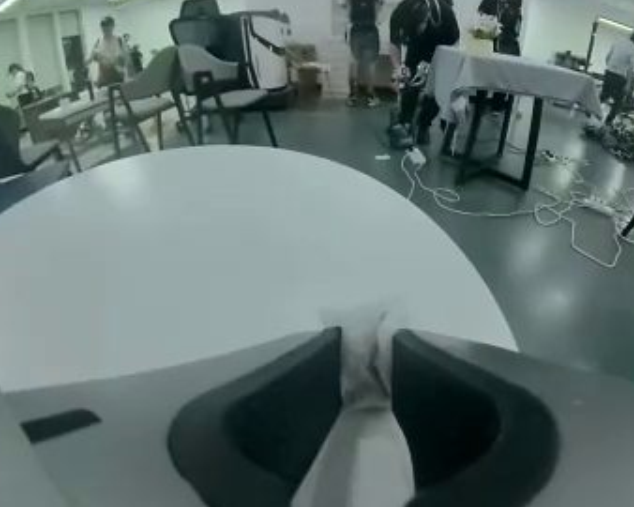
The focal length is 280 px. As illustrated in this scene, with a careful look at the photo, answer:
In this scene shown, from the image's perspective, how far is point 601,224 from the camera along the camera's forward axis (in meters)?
1.195

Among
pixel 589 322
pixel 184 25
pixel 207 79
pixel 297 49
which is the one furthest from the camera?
pixel 297 49

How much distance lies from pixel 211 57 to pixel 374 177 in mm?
1407

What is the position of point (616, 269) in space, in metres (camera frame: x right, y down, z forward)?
(1.432, 0.166, 0.959)

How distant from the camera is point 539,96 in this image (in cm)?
96.9

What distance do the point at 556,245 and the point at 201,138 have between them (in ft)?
7.096

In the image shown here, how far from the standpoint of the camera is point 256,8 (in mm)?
3158

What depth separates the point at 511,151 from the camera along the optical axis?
1.969m

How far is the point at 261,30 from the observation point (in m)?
2.455

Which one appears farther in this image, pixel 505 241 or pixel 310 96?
pixel 310 96

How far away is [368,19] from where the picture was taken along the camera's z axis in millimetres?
2278

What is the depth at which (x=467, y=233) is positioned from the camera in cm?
126.7

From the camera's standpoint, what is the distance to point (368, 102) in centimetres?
303.3

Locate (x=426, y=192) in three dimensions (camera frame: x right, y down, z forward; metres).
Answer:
(0.638, -0.343, 1.545)

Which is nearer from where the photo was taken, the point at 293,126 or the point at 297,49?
the point at 293,126

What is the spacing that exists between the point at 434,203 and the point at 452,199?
0.131m

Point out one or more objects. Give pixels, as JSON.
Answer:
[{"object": "table", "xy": [175, 250]}]

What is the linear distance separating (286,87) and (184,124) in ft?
5.030
